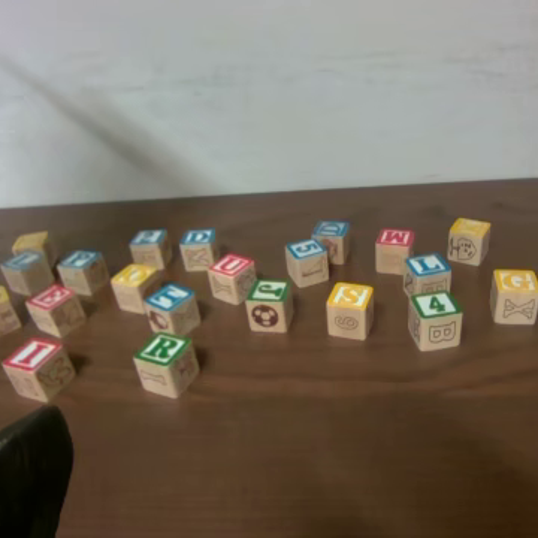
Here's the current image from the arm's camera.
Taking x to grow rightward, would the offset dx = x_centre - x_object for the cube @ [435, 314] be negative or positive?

negative

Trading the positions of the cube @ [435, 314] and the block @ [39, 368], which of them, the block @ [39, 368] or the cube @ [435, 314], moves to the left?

the cube

